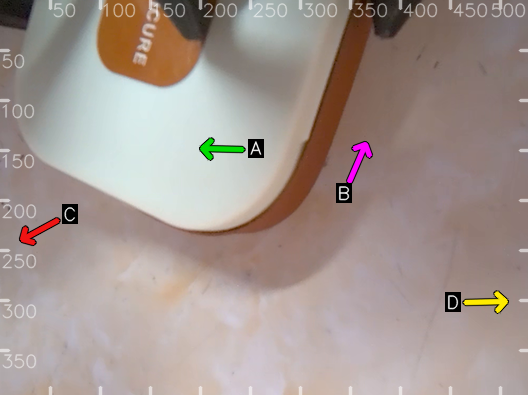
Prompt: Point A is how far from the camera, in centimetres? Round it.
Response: 10 cm

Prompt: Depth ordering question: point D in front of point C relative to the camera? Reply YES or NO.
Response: YES

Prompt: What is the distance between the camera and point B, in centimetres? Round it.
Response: 10 cm

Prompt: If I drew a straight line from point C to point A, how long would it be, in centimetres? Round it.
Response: 11 cm

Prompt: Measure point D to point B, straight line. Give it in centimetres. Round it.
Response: 5 cm

